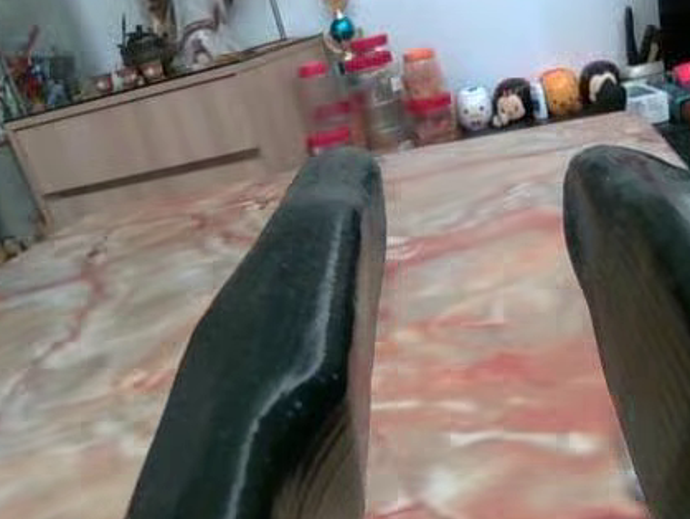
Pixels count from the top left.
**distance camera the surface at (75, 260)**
Along the camera's viewing axis, the surface at (75, 260) is 86.9cm out.

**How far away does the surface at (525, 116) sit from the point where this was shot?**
From the viewpoint of this photo, the surface at (525, 116) is 176.5cm away.

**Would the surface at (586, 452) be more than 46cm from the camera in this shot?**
no

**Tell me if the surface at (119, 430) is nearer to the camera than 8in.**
no

